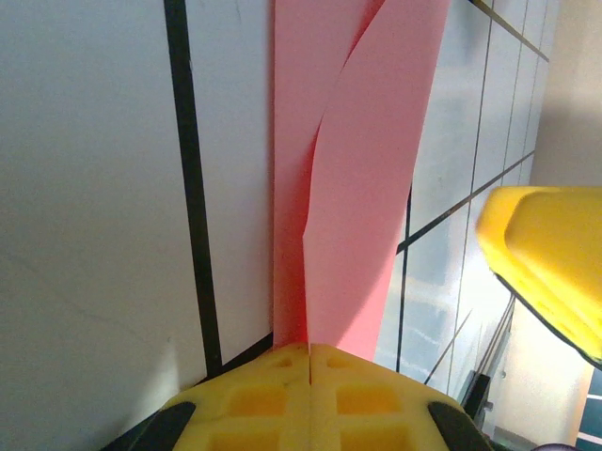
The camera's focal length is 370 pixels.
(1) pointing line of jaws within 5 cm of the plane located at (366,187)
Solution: Yes
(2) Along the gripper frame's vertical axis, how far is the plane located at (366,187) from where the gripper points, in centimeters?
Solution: 3.5 cm up
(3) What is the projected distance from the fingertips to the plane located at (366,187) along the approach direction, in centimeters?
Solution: Around 3.2 cm
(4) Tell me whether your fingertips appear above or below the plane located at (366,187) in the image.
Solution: Below
